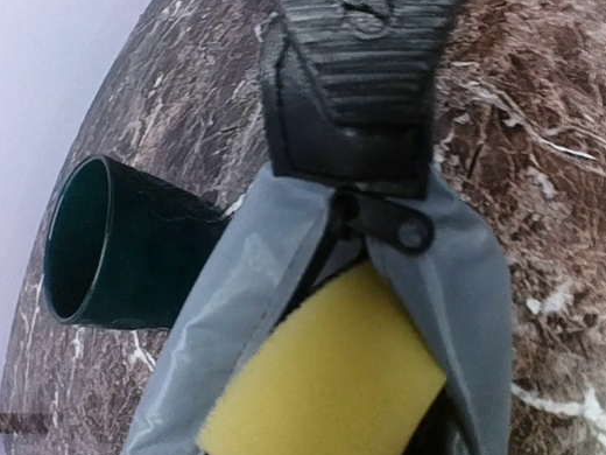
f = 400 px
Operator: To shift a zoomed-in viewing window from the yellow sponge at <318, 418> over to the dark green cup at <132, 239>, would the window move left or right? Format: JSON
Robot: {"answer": "left"}
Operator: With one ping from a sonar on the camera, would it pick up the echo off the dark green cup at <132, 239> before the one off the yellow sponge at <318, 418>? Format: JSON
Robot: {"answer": "no"}
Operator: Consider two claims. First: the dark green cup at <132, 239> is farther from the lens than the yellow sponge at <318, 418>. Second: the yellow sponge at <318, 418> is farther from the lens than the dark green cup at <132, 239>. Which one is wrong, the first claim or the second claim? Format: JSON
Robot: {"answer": "the second claim"}
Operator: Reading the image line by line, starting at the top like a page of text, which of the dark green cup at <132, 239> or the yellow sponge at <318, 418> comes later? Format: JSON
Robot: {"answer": "the yellow sponge"}
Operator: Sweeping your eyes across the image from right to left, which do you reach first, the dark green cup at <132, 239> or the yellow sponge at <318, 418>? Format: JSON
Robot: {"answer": "the yellow sponge"}
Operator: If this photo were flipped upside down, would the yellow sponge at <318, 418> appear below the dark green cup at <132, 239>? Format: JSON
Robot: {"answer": "no"}
